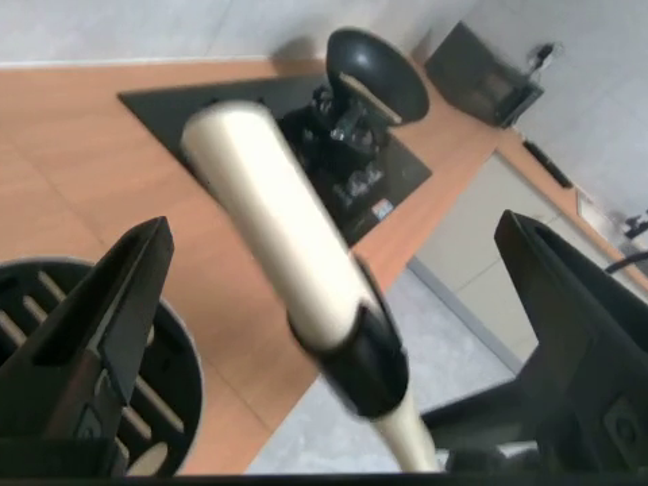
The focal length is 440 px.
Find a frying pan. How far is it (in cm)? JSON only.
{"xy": [363, 60], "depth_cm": 107.2}
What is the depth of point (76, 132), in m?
0.585
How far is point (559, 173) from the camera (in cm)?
194.8
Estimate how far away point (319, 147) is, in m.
0.874
